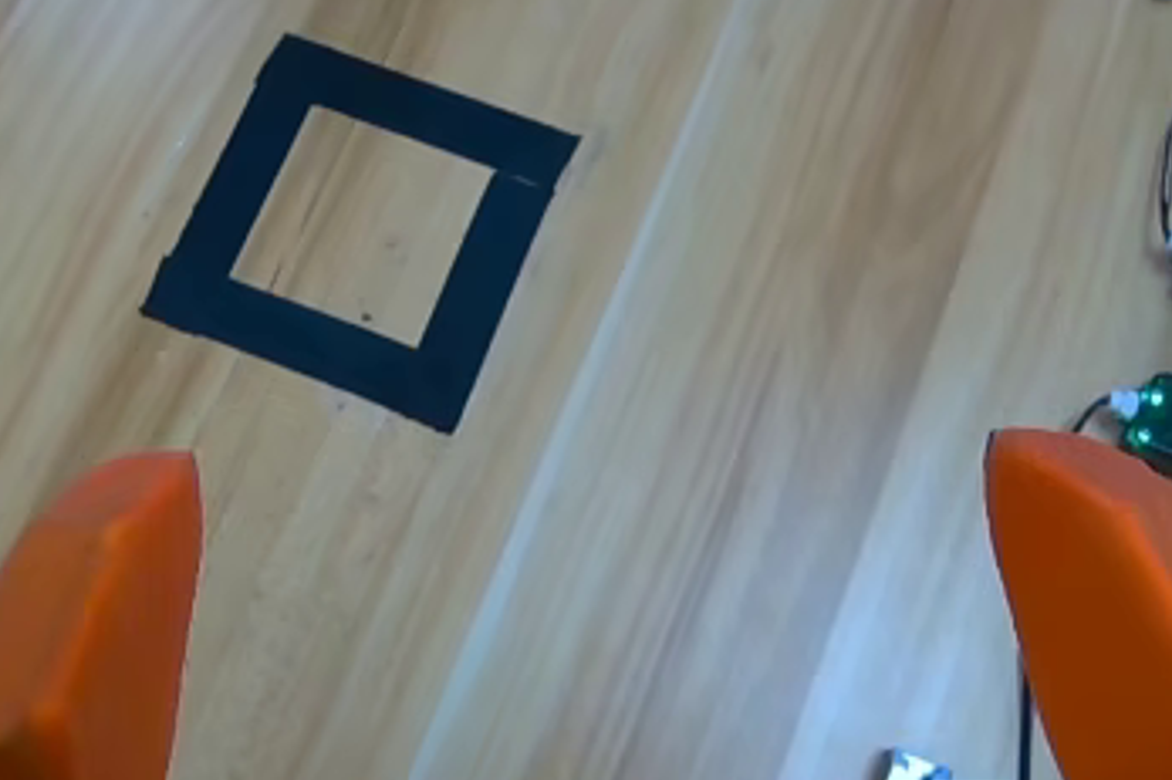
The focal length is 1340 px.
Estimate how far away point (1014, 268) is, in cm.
38.7
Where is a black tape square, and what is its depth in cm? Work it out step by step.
Pixel: (423, 386)
Opposite edges: (219, 167), (512, 289)
Apparent size = √((512 − 219)² + (289 − 167)²) = 317 px
Physical size ≈ 10.0 cm
Depth = focal length × physical size ÷ apparent size = 1340 × 10.0 ÷ 317 = 42.3 cm
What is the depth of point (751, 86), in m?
0.409
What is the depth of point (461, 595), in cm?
37.0
